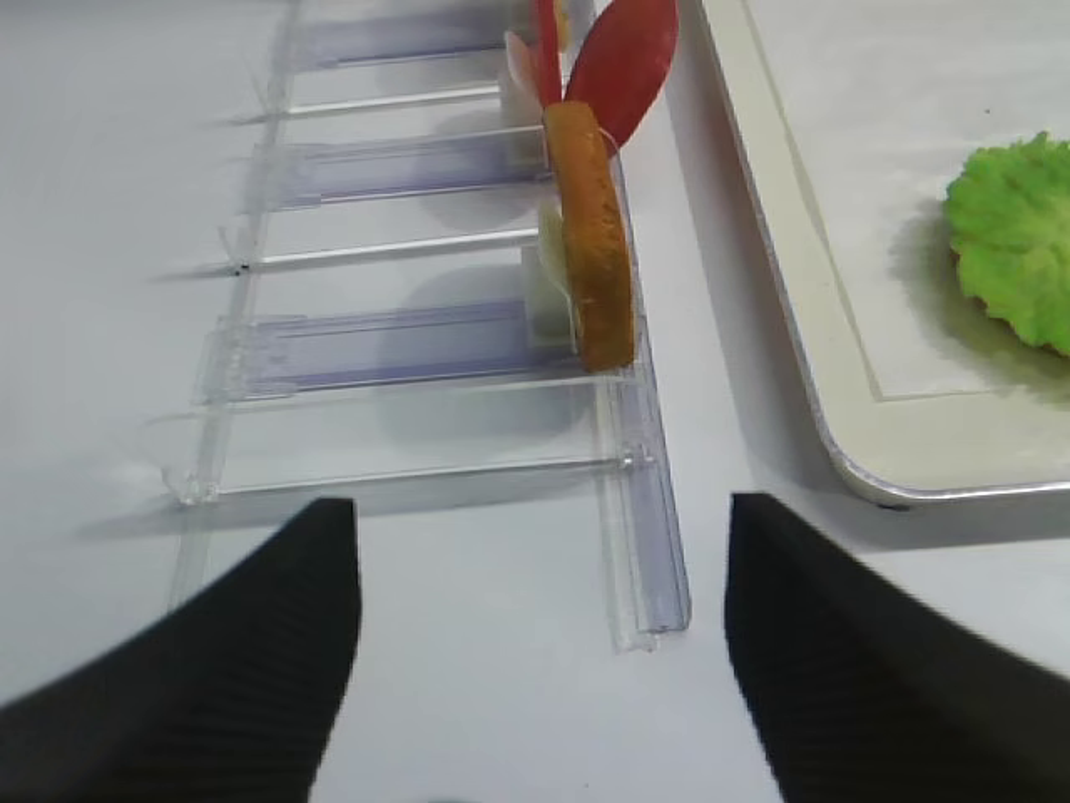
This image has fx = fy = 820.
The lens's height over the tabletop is 27.9 cm.
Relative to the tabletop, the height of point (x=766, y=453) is 0.0 cm.
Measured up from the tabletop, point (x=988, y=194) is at 2.2 cm.
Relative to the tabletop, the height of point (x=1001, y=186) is 2.2 cm.
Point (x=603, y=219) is 9.1 cm above the tabletop.
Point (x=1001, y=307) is 2.0 cm above the tabletop.
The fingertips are 16.3 cm off the tabletop.
